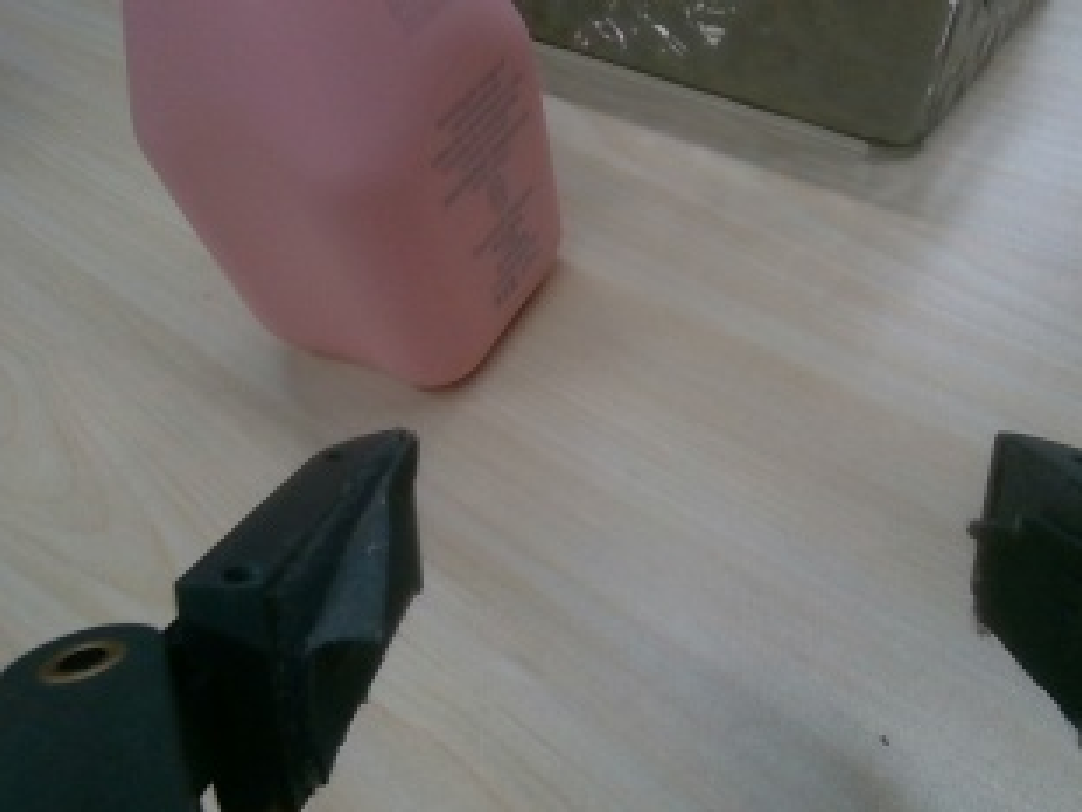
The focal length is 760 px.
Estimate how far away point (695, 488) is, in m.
0.171
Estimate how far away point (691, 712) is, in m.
0.143
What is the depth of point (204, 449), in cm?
18.8
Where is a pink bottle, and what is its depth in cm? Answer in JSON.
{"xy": [341, 113], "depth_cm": 13.3}
